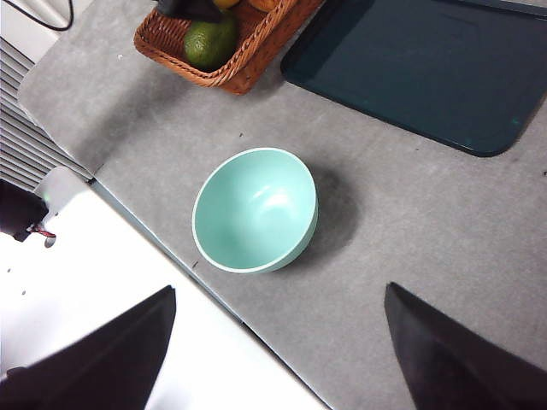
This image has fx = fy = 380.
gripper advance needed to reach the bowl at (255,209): 0.265 meters
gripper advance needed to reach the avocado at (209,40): 0.411 meters
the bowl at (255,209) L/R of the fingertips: left
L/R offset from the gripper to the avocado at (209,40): left 0.086 meters
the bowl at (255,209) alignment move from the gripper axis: left 0.026 meters; down 0.077 meters
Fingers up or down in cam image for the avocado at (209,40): up
